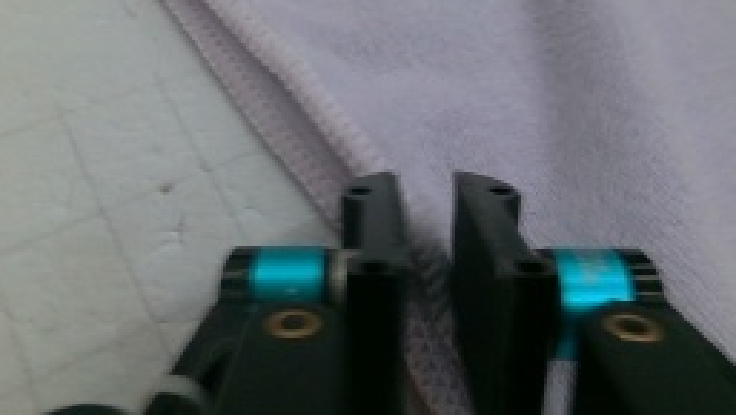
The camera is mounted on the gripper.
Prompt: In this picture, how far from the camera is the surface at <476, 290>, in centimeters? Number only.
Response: 8.5

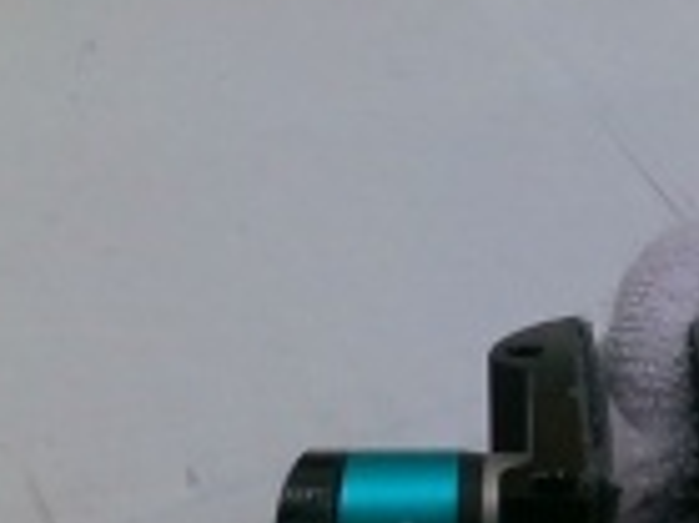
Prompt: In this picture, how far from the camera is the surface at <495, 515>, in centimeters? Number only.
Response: 8.0

